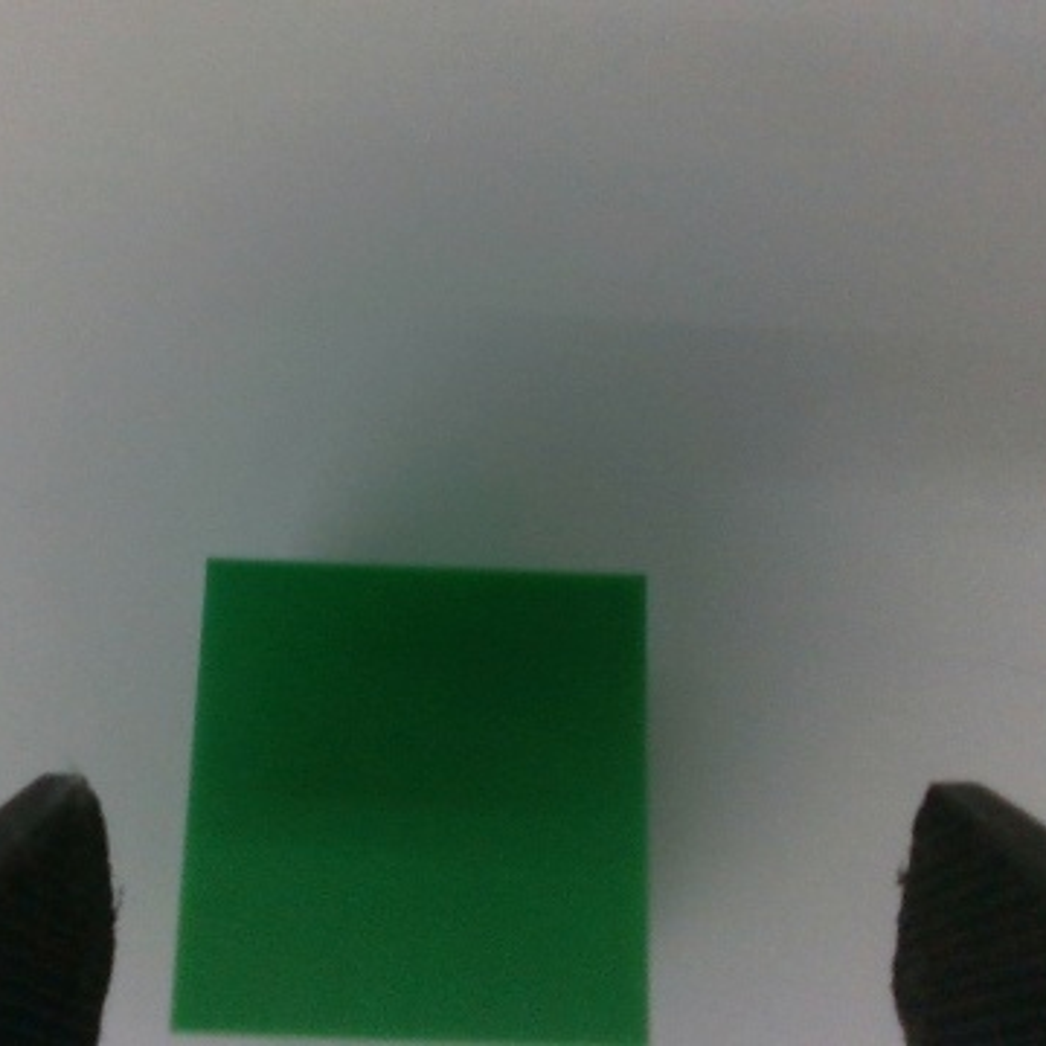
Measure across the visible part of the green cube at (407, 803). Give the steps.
True span ≈ 4.9 cm
Opposite edges: (191, 796), (647, 812)
Span in pixels = √((647 - 191)² + (812 - 796)²) = 456 px
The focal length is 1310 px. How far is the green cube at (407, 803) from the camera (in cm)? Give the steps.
Distance = focal length × true span / span in pixels = 1310 × 4.9 / 456 = 14.1 cm
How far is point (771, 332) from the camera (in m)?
0.20
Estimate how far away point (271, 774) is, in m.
0.14
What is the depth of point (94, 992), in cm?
11.8
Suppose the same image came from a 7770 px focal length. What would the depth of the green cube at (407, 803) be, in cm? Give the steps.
Distance = focal length × true span / span in pixels = 7770 × 4.9 / 456 = 83.5 cm
